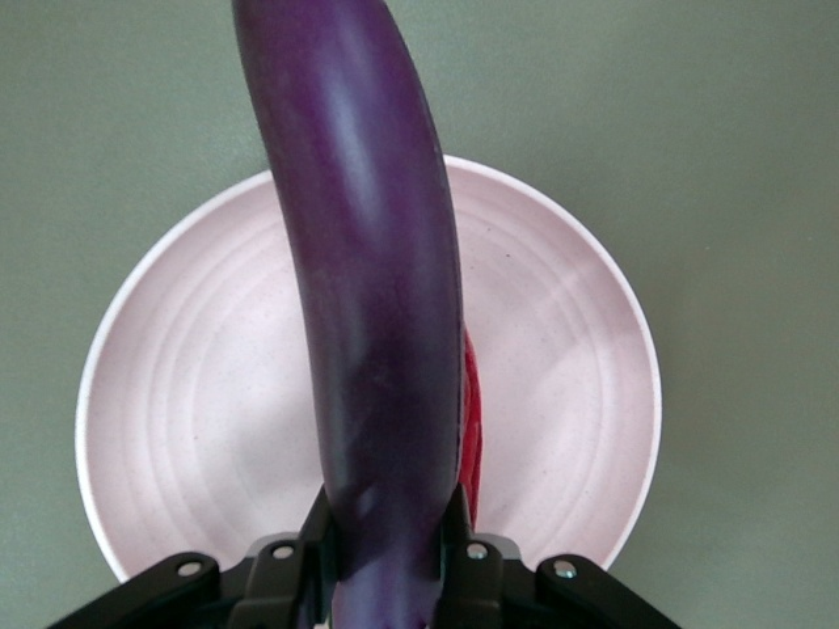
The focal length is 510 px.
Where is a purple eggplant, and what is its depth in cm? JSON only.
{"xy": [333, 81], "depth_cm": 9.1}
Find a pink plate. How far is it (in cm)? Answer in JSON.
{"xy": [197, 448], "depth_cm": 18.4}
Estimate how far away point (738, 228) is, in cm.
20.3
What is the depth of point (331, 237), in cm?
10.1
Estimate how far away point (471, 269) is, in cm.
18.5
